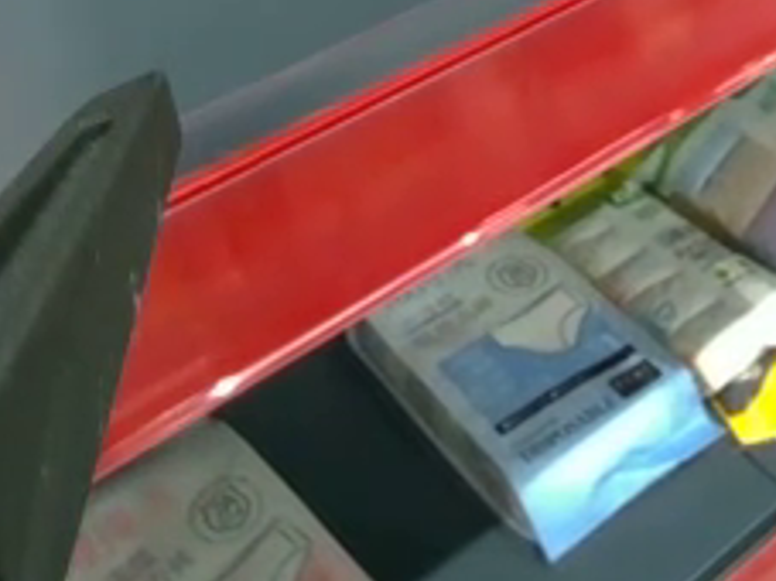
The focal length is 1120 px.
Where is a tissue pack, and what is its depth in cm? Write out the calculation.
Pixel: (538, 384)
Opposite edges: (450, 454), (619, 311)
Span in pixels = √((619 - 450)² + (454 - 311)²) = 221 px
Actual span ≈ 12.7 cm
Distance from the camera = focal length × actual span / span in pixels = 1120 × 12.7 / 221 = 64.4 cm
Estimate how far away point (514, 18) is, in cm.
23.5
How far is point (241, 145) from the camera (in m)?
0.21
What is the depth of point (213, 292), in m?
0.21
